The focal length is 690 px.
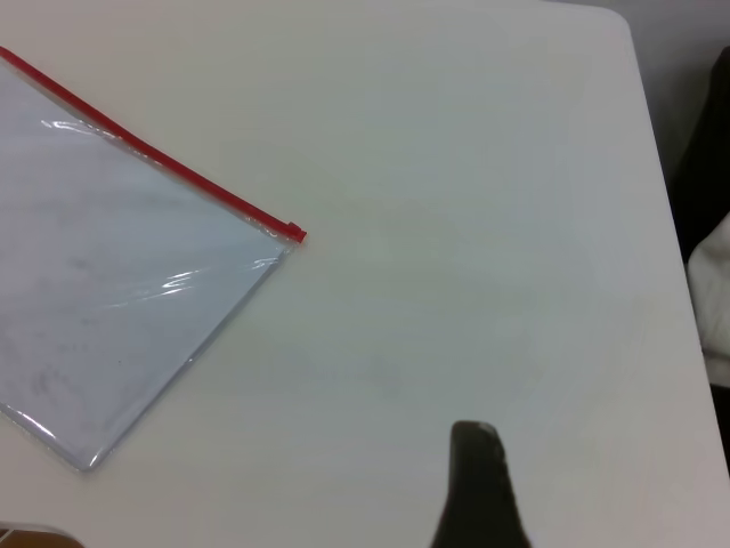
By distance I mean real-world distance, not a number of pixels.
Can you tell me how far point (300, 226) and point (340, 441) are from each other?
0.599 feet

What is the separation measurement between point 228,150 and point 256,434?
0.257 metres

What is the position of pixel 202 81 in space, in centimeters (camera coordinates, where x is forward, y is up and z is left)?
(64.4, 18.3, 14.4)

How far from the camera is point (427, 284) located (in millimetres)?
546

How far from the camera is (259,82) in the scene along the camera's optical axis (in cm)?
64.9

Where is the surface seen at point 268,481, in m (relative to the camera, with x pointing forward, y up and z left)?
(0.457, -0.132, 0.059)

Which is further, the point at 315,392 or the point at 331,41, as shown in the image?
the point at 331,41

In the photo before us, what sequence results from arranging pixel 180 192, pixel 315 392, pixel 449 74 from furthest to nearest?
pixel 449 74, pixel 180 192, pixel 315 392

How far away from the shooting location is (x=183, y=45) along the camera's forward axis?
66.8 centimetres

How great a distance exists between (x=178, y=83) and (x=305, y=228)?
0.650ft

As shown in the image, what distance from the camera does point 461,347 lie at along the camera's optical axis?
1.703 feet

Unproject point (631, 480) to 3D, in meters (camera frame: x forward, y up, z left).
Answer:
(0.477, -0.136, -0.185)

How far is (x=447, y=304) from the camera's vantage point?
53.8 centimetres

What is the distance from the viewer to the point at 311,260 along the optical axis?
0.549 metres

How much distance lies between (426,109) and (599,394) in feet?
0.991

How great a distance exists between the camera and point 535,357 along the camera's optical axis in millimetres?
519

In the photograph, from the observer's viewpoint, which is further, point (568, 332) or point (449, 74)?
point (449, 74)

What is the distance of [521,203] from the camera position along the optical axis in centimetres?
59.7

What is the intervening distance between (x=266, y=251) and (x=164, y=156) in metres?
0.129

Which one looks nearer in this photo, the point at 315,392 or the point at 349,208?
the point at 315,392

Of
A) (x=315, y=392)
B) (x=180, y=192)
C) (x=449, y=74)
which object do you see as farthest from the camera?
(x=449, y=74)

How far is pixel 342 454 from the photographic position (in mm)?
469

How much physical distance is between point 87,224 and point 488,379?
0.333 m
